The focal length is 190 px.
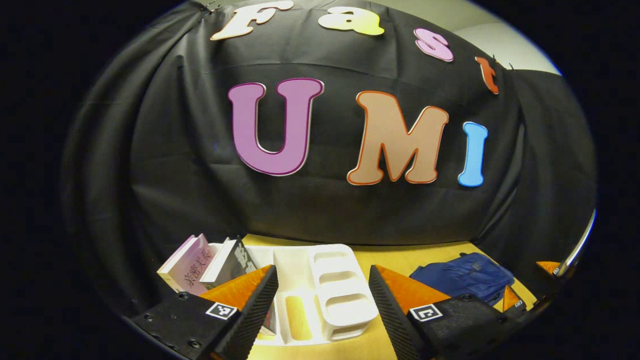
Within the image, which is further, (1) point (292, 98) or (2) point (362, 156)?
(2) point (362, 156)

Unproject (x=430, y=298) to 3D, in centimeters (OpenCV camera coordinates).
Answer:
(6.6, 7.9, 7.2)

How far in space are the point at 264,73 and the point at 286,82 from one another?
0.109 m

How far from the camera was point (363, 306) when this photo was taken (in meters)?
0.244

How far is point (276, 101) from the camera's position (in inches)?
17.58

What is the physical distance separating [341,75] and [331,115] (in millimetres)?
135

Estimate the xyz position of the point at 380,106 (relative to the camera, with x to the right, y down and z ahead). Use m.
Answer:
(0.159, -0.226, 0.434)

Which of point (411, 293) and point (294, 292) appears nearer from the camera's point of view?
point (411, 293)

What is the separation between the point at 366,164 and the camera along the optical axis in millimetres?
503

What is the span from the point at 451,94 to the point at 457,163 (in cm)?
27.9

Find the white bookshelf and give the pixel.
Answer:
(335, 298)

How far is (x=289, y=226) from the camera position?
65.3cm

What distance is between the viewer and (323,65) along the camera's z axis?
0.409 meters

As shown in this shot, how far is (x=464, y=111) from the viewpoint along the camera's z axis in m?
0.437

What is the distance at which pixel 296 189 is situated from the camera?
557 mm

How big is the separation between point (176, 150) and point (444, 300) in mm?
710

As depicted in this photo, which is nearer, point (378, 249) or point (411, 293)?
point (411, 293)

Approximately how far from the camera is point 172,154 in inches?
18.21
